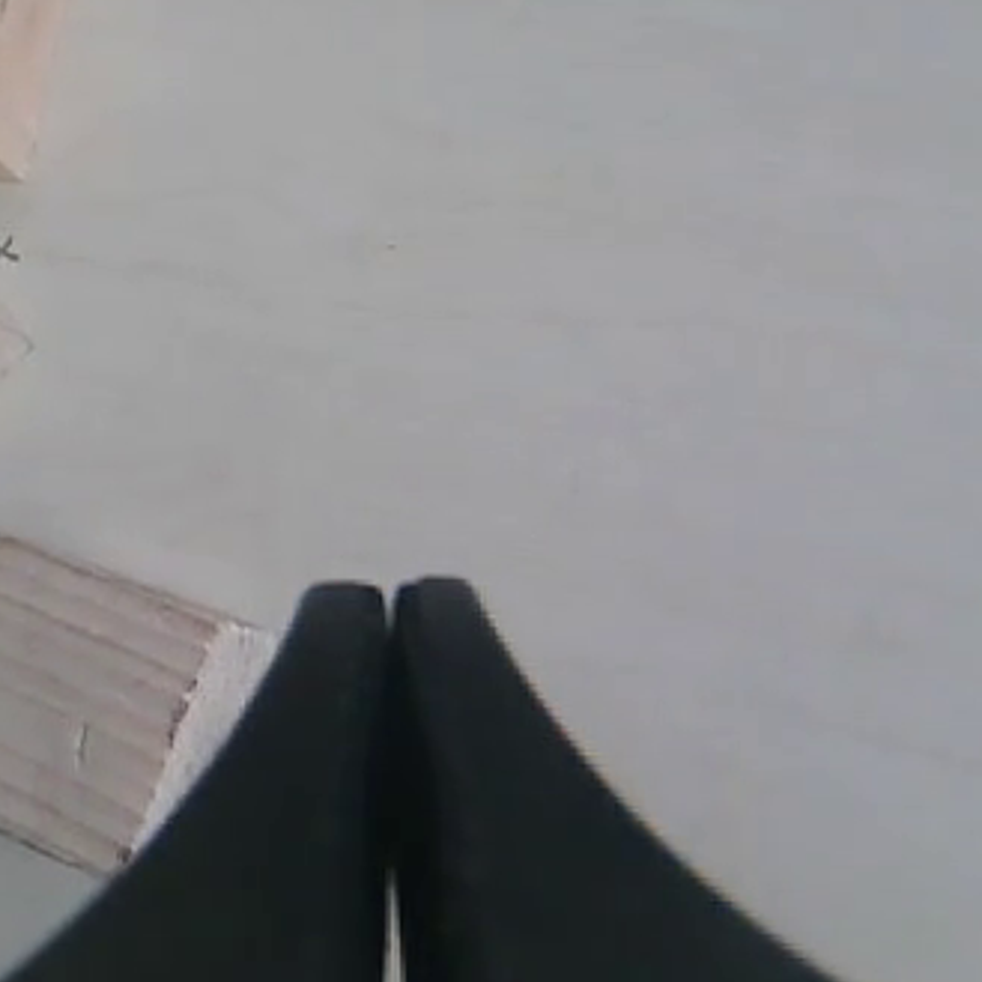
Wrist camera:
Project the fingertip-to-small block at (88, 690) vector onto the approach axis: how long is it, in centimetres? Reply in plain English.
The small block at (88, 690): 13 cm.
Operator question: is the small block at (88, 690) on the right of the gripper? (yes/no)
no
